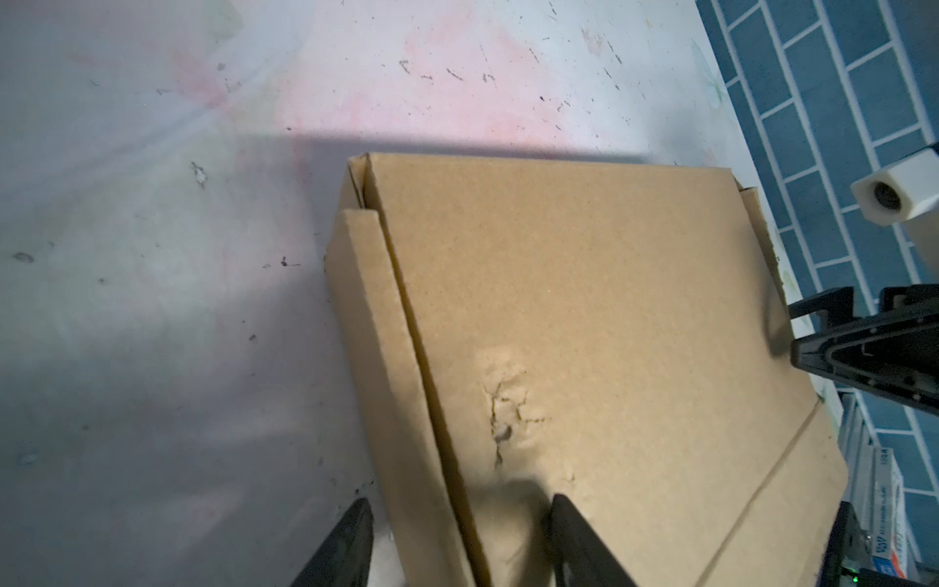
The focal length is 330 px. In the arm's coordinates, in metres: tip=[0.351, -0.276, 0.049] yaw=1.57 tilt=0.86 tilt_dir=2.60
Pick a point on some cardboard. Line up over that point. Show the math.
Cardboard: pixel (588, 310)
Where the gripper would land: (453, 511)
Error right in the image ≈ 0.054 m
Error up in the image ≈ 0.060 m
Image right, in the arm's axes = (cos(yaw), sin(yaw)) = (cos(1.57), sin(1.57)) = (0.001, 1.000)
Image up, in the arm's axes = (-sin(yaw), cos(yaw)) = (-1.000, 0.001)
Move = error right × image right + error up × image up = 0.054 × (0.001, 1.000) + 0.060 × (-1.000, 0.001) = (-0.060, 0.054) m
Target = tip + move = (0.351, -0.276) + (-0.060, 0.054) = (0.291, -0.222) m
Length of the move = √((-0.060)² + 0.054²) = 0.081 m
Lined up to begin with (within 0.02 m)? 0.081 ≥ 0.02, so no
